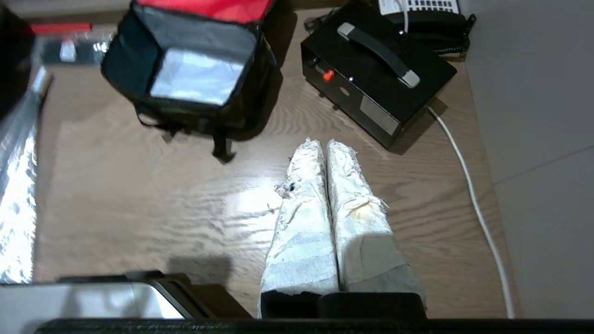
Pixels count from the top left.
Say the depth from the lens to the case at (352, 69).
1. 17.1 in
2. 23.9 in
2
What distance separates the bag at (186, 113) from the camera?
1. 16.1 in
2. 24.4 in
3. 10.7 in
2
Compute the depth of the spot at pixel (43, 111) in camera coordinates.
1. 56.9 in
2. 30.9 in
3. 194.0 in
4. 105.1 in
2
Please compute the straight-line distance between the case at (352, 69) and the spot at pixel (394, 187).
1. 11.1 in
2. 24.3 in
1
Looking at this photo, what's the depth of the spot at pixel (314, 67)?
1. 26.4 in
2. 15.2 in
1
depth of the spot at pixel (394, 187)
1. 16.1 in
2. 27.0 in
2
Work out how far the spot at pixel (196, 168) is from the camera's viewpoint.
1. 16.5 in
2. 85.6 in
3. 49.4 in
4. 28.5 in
4
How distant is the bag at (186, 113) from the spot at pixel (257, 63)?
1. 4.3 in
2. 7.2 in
2
